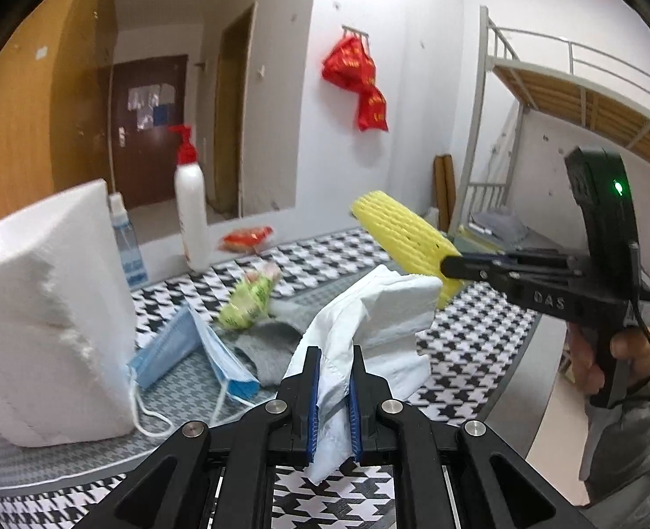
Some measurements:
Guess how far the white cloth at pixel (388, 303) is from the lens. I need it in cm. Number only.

13.0

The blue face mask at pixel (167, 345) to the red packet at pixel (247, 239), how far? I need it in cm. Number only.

23.7

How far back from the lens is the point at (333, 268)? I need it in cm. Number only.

38.6

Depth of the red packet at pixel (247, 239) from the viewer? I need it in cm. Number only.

40.8

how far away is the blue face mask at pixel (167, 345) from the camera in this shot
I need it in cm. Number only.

19.7

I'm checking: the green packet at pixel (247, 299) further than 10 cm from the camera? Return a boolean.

True

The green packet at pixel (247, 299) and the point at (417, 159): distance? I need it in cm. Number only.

208.2

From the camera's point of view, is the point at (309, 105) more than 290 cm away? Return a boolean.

False

